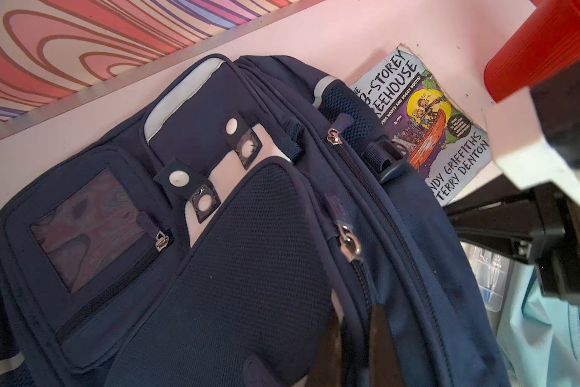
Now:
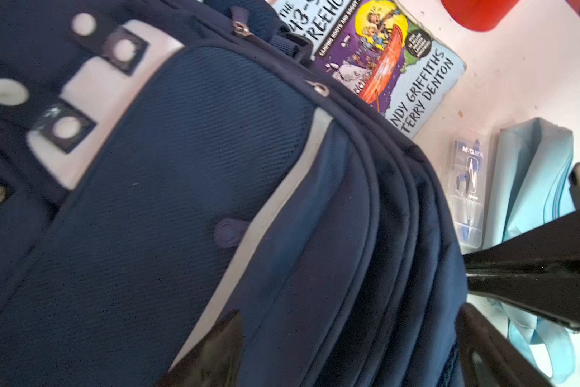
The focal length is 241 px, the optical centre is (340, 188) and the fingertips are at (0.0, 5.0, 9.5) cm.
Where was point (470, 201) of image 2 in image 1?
[494, 267]
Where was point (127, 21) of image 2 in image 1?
[256, 125]
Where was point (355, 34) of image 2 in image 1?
[406, 115]
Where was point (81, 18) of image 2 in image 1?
[231, 121]
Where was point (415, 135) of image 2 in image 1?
[448, 203]
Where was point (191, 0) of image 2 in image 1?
[308, 106]
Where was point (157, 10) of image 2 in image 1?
[273, 120]
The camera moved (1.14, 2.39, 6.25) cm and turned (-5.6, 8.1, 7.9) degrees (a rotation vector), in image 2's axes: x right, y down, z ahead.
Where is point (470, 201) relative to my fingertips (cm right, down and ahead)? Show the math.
Same point in image 1: (494, 267)
Lens distortion: small, but non-square pixels can throw off triangulation
Estimated depth ≈ 26.5 cm
Right of the camera = (x - centre x) * depth / focal length = (470 - 340) * 26.5 / 241 = 14.3 cm
Down from the camera = (y - centre y) * depth / focal length = (201 - 188) * 26.5 / 241 = 1.4 cm
From the fingertips = (right, down, depth) - fingertips = (14.3, 1.4, 26.5) - (0.0, 5.0, 9.5) = (14.3, -3.6, 17.0) cm
Would the fingertips close on that exact spot? no
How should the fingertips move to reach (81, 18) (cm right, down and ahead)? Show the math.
Same point in image 1: (231, 121)
Lens distortion: small
With the camera's turn undone = (231, 121) rotated by (5.6, -8.1, -7.9) degrees = (171, 108)
Shift in x = 171 - 81 = 90 px
Pixels from centre = 171 - 340 = -169 px
Depth = (focal length * move right - pixels from centre * move ahead) / shift = (241 * 1.14 - (-169) * 6.25) / 90 = (274.74 - (-1056.25)) / 90 = 1330.99 / 90 = 14.8 cm
Right of the camera ≈ -16.0 cm
Down from the camera ≈ -9.8 cm
From the fingertips = (right, down, depth) - fingertips = (-16.0, -9.8, 14.8) - (0.0, 5.0, 9.5) = (-16.0, -14.8, 5.3) cm
Would the fingertips close on that exact spot? no
